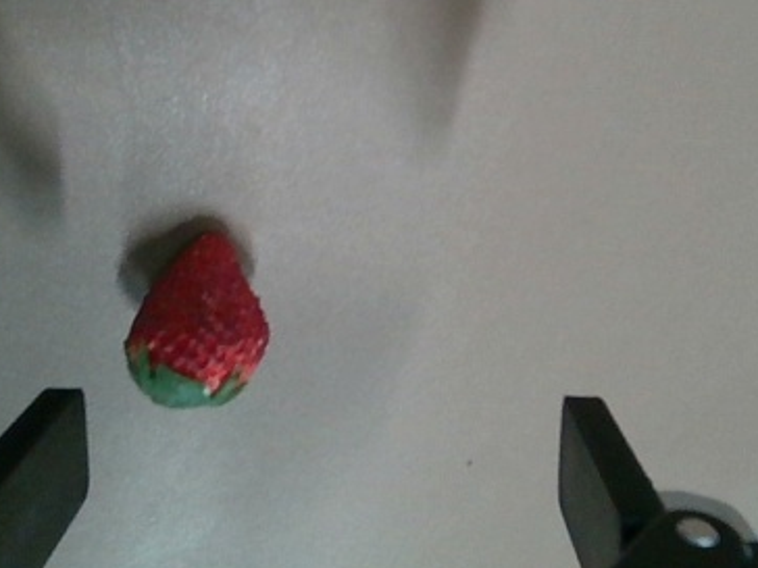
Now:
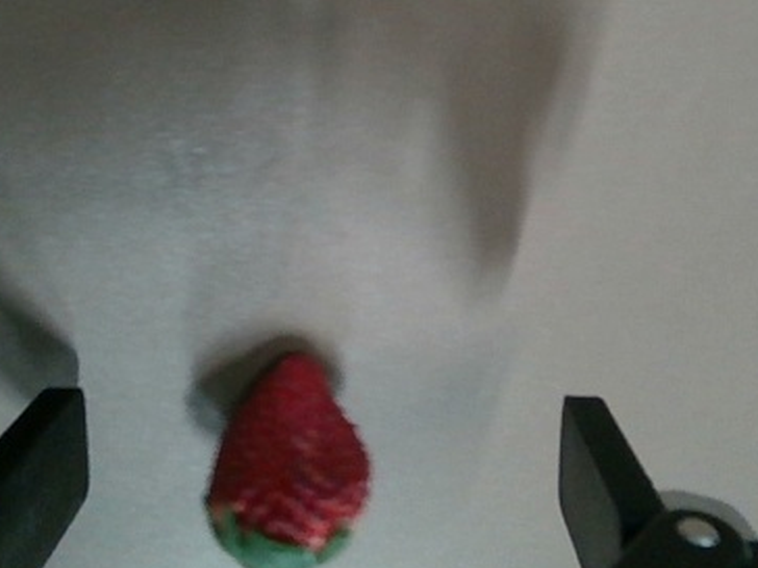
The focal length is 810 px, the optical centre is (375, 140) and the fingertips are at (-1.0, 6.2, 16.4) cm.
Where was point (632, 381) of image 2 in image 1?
[536, 318]
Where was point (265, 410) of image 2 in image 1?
[181, 273]
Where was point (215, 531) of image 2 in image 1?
[131, 369]
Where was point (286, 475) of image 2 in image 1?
[193, 321]
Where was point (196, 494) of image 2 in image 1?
[120, 345]
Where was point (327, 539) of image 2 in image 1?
[223, 381]
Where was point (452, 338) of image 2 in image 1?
[372, 251]
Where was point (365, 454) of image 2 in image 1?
[264, 321]
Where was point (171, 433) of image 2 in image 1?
[106, 296]
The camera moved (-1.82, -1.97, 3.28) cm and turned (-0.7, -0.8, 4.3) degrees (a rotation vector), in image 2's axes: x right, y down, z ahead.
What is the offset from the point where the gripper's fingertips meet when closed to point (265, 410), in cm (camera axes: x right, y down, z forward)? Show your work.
Match in image 1: (181, 273)
Lens distortion: small
With the camera's turn undone = (181, 273) rotated by (0.7, 0.8, -4.3) degrees = (203, 276)
Disparity in y = 276 - 410 = -134 px
Pixels from centre = 276 - 140 = 136 px
Depth = (focal length * move down - pixels from centre * move ahead) / disparity = (810 * (-1.97) - 136 * 3.28) / (-134) = (-1595.7 - 446.08) / (-134) = -2041.78 / (-134) = 15.2 cm
Right of the camera = (x - centre x) * depth / focal length = (265 - 375) * 15.2 / 810 = -2.1 cm
Down from the camera = (y - centre y) * depth / focal length = (410 - 140) * 15.2 / 810 = 5.1 cm
From the fingertips = (right, down, depth) - fingertips = (-2.1, 5.1, 15.2) - (-1.0, 6.2, 16.4) = (-1.1, -1.1, -1.2) cm
Is that point where the fingertips would close? maybe
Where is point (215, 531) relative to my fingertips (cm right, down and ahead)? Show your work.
Match in image 1: (131, 369)
Lens distortion: small
With the camera's turn undone = (131, 369) rotated by (0.7, 0.8, -4.3) degrees = (161, 375)
Disparity in y = 375 - 531 = -156 px
Pixels from centre = 375 - 140 = 235 px
Depth = (focal length * move down - pixels from centre * move ahead) / disparity = (810 * (-1.97) - 235 * 3.28) / (-156) = (-1595.7 - 770.8) / (-156) = -2366.5 / (-156) = 15.2 cm
Right of the camera = (x - centre x) * depth / focal length = (215 - 375) * 15.2 / 810 = -3.0 cm
Down from the camera = (y - centre y) * depth / focal length = (531 - 140) * 15.2 / 810 = 7.3 cm
From the fingertips = (right, down, depth) - fingertips = (-3.0, 7.3, 15.2) - (-1.0, 6.2, 16.4) = (-2.0, 1.1, -1.2) cm
Is that point where the fingertips would close? maybe
